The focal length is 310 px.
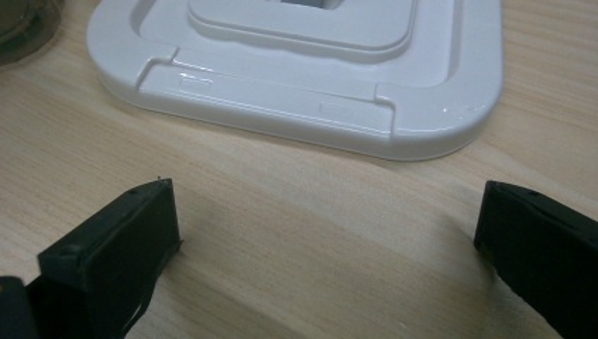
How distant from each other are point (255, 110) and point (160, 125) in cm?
4.0

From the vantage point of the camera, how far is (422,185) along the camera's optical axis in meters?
0.106

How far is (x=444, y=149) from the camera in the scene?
0.353ft

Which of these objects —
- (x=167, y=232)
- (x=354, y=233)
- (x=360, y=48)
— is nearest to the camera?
(x=167, y=232)

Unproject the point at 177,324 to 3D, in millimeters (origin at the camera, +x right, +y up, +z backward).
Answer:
(-35, -44, -87)

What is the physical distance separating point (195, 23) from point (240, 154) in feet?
0.209

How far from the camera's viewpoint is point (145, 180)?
0.108 meters

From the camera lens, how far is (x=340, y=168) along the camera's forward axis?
0.109m

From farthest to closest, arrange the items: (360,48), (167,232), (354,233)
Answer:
(360,48) > (354,233) > (167,232)

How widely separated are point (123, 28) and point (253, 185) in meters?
0.086

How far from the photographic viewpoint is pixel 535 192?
0.071 m

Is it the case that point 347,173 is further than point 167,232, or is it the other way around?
point 347,173

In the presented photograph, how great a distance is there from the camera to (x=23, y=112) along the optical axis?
122 millimetres

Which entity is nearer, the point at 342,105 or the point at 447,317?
the point at 447,317

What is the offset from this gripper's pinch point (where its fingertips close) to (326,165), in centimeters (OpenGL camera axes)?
(0.1, 0.8, 0.3)

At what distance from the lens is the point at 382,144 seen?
0.343 feet

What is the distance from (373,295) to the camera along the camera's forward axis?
0.090 m

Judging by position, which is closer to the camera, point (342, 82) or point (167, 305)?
point (167, 305)

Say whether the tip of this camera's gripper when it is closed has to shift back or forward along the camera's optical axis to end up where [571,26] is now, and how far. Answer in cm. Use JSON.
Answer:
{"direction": "forward", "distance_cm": 3.0}

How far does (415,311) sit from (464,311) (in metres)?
0.014

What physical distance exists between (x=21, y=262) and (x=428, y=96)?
14.4 cm

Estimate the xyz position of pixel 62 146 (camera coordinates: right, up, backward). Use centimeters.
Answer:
(-8.9, 0.9, -11.4)

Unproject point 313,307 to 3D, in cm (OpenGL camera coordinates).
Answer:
(0.4, -4.0, -8.9)

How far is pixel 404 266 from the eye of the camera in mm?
94

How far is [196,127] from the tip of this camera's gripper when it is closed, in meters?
0.053

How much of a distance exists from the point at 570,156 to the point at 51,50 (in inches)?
8.58

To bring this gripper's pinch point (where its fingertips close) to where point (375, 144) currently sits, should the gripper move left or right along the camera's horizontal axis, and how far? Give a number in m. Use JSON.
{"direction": "right", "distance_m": 0.018}
